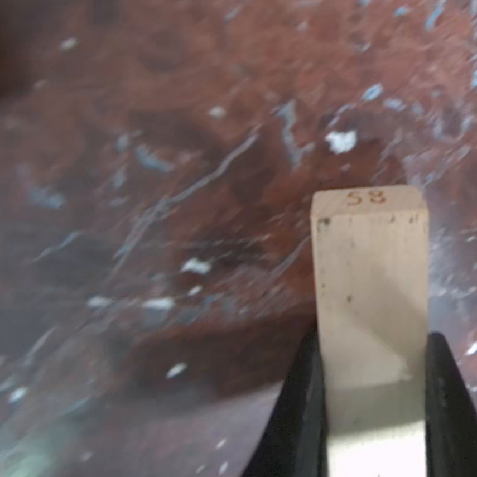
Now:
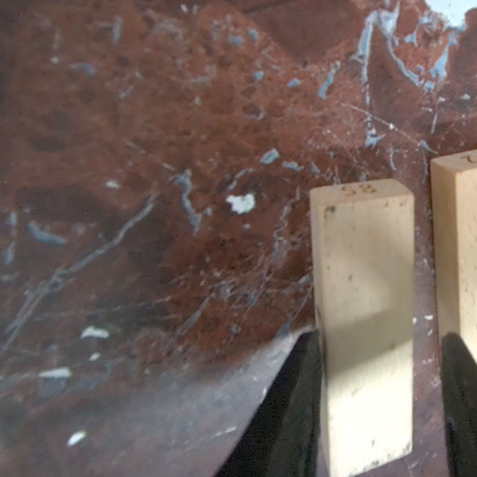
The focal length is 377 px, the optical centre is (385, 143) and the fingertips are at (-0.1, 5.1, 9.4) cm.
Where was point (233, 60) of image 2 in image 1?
out of view
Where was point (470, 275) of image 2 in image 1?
out of view
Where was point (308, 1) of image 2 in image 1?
out of view
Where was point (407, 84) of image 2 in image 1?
out of view
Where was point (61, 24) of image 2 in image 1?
out of view
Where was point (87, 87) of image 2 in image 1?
[196, 5]
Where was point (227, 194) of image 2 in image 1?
[329, 130]
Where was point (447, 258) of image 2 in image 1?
out of view
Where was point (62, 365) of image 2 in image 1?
[165, 295]
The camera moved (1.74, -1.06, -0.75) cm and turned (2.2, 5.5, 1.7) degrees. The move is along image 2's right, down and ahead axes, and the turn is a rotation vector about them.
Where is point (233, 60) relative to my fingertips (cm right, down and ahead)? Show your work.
Same point in image 1: out of view, so can't triangulate
Depth ≈ 8.8 cm
Right of the camera = (x − centre x) × depth ÷ focal length = (233 − 385) × 8.8 ÷ 377 = -3.5 cm
Down from the camera = (y − centre y) × depth ÷ focal length = (60 − 143) × 8.8 ÷ 377 = -1.9 cm
From the fingertips = (right, down, depth) − fingertips = (-3.5, -1.9, 8.8) − (-0.1, 5.1, 9.4) = (-3.4, -7.0, -0.6) cm
If I closed now, would that point be between the fingertips? no
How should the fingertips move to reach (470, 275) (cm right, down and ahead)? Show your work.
Same point in image 1: out of view, so can't triangulate
Depth ≈ 10.6 cm
Right of the camera ≈ 2.4 cm
Down from the camera ≈ 3.5 cm
From the fingertips = (right, down, depth) − fingertips = (2.4, 3.5, 10.6) − (-0.1, 5.1, 9.4) = (2.5, -1.6, 1.2) cm
If I closed now, would that point be between the fingertips? no
